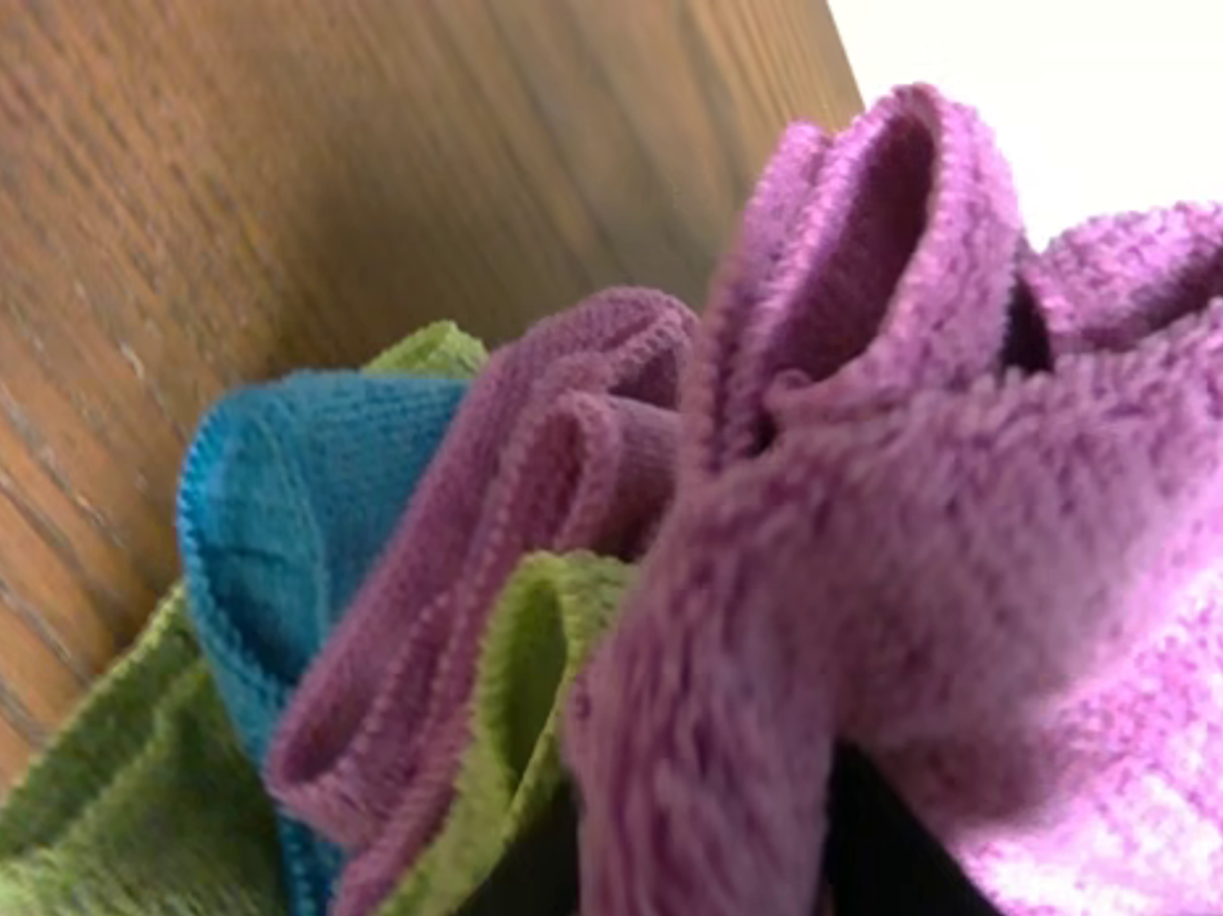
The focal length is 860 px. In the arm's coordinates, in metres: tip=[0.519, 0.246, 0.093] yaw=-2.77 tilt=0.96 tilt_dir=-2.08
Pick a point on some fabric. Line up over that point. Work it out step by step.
Fabric: at (127, 856)
Going straight down, the gripper lands at: (314, 680)
Error right in the picture ~ -0.038 m
Error up in the picture ~ -0.016 m
Picture right, in the arm's axes = (cos(yaw), sin(yaw)) = (cos(-2.77), sin(-2.77)) = (-0.932, -0.363)
Picture up, in the arm's axes = (-sin(yaw), cos(yaw)) = (0.363, -0.932)
Move = error right * picture right + error up * picture up = -0.038 * (-0.932, -0.363) + (-0.016) * (0.363, -0.932) = (0.030, 0.029) m
Target = tip + move = (0.519, 0.246) + (0.030, 0.029) = (0.549, 0.275) m
Distance to move = sqrt(0.030**2 + 0.029**2) = 0.042 m
Lined up before the move (within 0.02 m)? 0.042 >= 0.02, so no
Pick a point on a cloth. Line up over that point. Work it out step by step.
Cloth: at (314, 446)
Going straight down, the gripper lands at: (314, 680)
Error right in the picture ~ -0.023 m
Error up in the picture ~ 0.039 m
Picture right, in the arm's axes = (cos(yaw), sin(yaw)) = (cos(-2.77), sin(-2.77)) = (-0.932, -0.363)
Picture up, in the arm's axes = (-sin(yaw), cos(yaw)) = (0.363, -0.932)
Move = error right * picture right + error up * picture up = -0.023 * (-0.932, -0.363) + 0.039 * (0.363, -0.932) = (0.036, -0.028) m
Target = tip + move = (0.519, 0.246) + (0.036, -0.028) = (0.555, 0.218) m
Distance to move = sqrt(0.036**2 + (-0.028)**2) = 0.046 m
Lined up before the move (within 0.02 m)? 0.046 >= 0.02, so no
